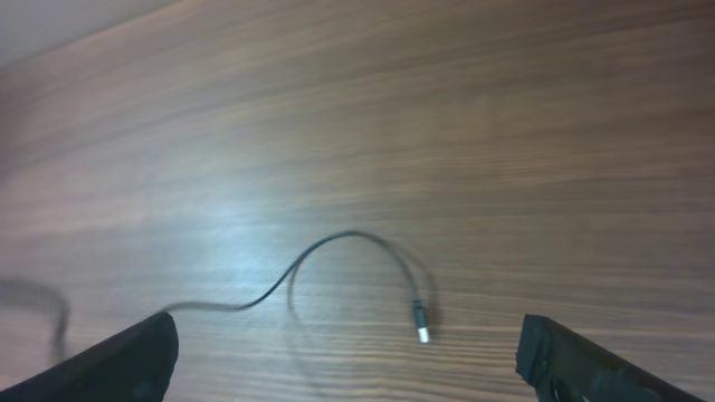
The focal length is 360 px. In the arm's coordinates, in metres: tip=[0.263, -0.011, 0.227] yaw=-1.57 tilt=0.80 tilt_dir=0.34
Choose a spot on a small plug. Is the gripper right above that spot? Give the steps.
Small plug: pixel (422, 333)
Where the gripper would land: (445, 323)
Gap right in the picture ≈ -0.019 m
Gap up in the picture ≈ -0.008 m
Picture right, in the arm's axes = (cos(yaw), sin(yaw)) = (cos(-1.57), sin(-1.57)) = (0.001, -1.000)
Picture up, in the arm's axes = (-sin(yaw), cos(yaw)) = (1.000, 0.001)
Move = gap right × picture right + gap up × picture up = -0.019 × (0.001, -1.000) + (-0.008) × (1.000, 0.001) = (-0.008, 0.019) m
New position = tip + move = (0.263, -0.011) + (-0.008, 0.019) = (0.255, 0.008) m
Length of the move = √((-0.008)² + 0.019²) = 0.021 m
Lined up (within 0.02 m)? 0.021 ≥ 0.02, so no
